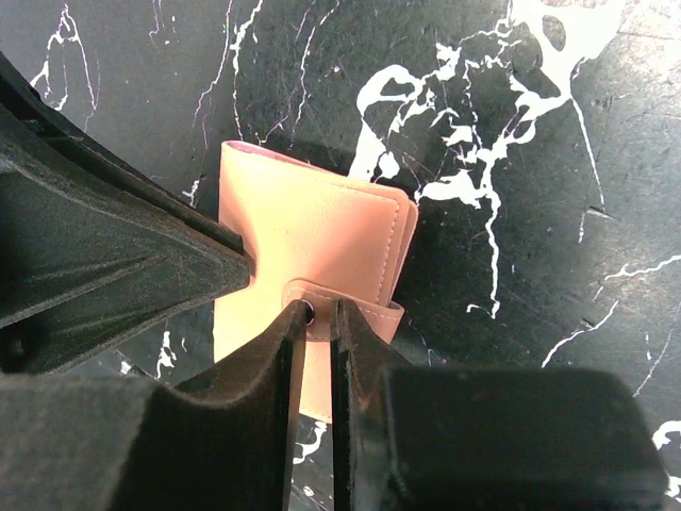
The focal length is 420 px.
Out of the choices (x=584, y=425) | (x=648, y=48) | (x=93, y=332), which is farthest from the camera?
(x=93, y=332)

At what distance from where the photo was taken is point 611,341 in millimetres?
133

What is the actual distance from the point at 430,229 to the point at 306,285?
0.159ft

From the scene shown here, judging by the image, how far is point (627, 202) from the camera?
117mm

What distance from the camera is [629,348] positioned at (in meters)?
0.13

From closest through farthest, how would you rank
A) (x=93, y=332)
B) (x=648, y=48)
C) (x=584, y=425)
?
(x=584, y=425)
(x=648, y=48)
(x=93, y=332)

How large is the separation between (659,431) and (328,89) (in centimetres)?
15.9

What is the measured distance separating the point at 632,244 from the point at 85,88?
0.22 m

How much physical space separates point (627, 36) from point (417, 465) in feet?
0.40

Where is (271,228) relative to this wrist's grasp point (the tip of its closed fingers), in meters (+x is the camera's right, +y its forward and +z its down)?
(-0.017, 0.003, -0.028)

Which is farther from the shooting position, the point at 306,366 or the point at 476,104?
the point at 306,366

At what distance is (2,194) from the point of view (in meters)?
0.10

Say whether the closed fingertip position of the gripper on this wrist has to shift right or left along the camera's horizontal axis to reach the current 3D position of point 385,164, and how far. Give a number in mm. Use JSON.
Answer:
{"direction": "right", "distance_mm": 23}

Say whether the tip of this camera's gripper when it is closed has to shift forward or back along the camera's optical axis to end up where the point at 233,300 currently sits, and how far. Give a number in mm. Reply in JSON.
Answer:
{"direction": "forward", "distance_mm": 27}

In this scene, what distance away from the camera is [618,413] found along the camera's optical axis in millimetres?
32

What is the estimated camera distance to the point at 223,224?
0.17m

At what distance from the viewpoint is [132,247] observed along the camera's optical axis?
12.4 cm

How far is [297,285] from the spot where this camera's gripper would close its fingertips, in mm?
12

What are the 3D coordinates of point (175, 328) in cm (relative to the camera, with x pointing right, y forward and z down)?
(-9.0, 22.6, 3.7)

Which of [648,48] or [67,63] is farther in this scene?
[67,63]

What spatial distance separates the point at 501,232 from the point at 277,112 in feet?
0.29

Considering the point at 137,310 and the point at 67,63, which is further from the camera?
the point at 67,63

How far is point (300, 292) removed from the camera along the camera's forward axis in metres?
0.15

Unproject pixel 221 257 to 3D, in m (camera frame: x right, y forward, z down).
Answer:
(-0.041, 0.143, -0.001)

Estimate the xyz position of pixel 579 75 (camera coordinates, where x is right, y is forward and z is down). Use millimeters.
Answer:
(64, 111, -50)

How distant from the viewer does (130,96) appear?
7.04 inches

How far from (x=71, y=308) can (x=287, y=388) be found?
2.89 inches
